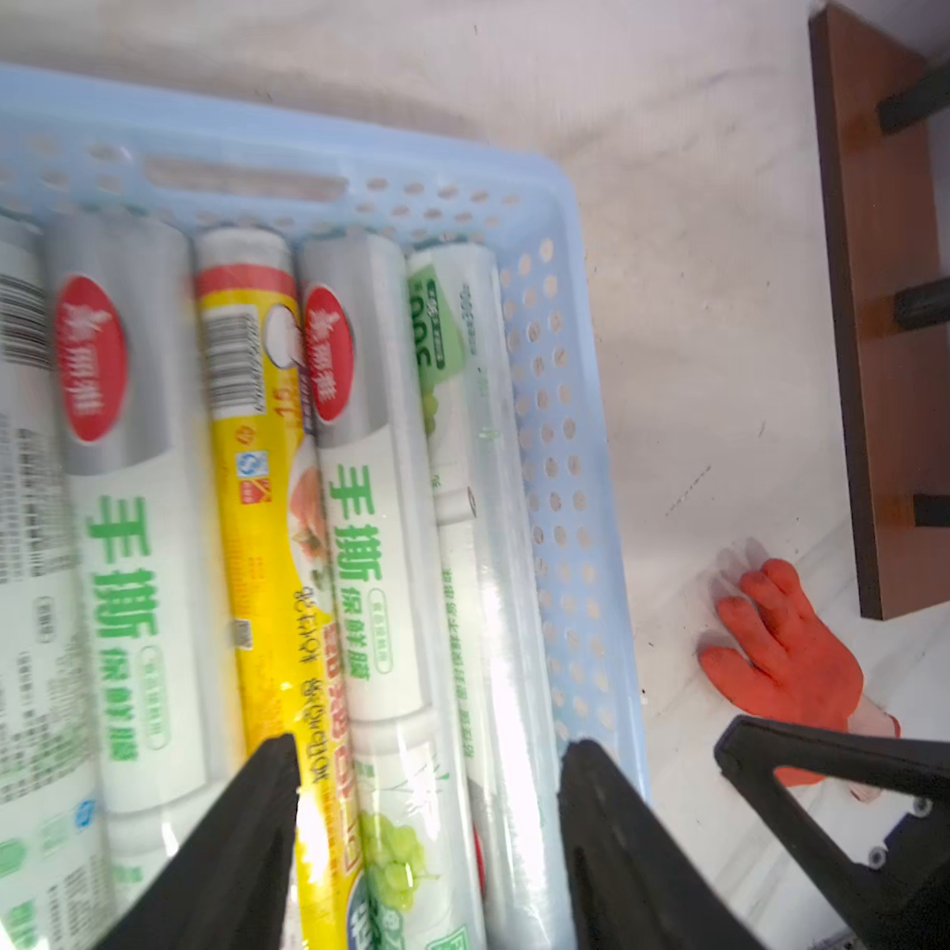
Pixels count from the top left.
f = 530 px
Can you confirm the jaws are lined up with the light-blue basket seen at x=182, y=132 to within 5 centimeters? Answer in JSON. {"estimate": false}
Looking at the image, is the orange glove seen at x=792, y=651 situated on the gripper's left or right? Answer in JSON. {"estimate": "right"}
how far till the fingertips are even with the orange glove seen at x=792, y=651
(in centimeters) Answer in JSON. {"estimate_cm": 21.0}
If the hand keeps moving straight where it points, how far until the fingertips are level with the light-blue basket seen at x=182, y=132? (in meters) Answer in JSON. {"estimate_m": 0.119}
